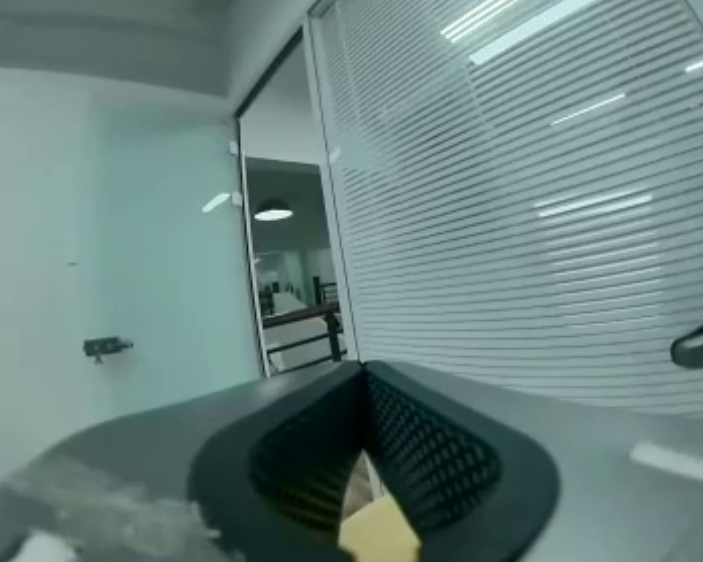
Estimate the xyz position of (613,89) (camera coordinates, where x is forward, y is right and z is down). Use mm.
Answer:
(395, 513, -333)

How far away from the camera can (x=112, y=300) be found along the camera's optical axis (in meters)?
1.30

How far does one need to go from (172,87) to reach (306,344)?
6.624 feet

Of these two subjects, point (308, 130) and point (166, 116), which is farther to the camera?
point (308, 130)

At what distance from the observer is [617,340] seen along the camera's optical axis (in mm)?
505

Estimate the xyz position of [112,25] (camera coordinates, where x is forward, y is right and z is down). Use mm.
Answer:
(1192, -1596, -1535)

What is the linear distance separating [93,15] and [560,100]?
100.60 inches

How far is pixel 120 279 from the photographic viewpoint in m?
1.33

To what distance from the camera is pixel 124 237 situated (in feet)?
4.39

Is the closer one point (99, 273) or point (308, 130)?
point (99, 273)

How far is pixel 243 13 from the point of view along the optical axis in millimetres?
1437

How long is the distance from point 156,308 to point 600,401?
175.3 centimetres

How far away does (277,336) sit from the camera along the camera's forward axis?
220.1cm

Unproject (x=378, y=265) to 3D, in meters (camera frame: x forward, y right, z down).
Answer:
(0.941, 0.084, -0.045)

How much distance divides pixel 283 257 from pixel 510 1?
2.26 m

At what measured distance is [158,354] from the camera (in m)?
1.44

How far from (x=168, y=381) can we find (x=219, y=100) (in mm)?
1698

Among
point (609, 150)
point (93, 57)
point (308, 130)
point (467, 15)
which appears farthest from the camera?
point (308, 130)

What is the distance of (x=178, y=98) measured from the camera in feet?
4.85

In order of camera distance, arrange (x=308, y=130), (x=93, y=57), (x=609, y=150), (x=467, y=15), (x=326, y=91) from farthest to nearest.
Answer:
(x=308, y=130)
(x=93, y=57)
(x=326, y=91)
(x=467, y=15)
(x=609, y=150)

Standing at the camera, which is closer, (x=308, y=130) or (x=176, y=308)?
(x=176, y=308)

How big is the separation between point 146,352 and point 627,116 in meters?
1.96

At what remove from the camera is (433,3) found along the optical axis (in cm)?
60.6
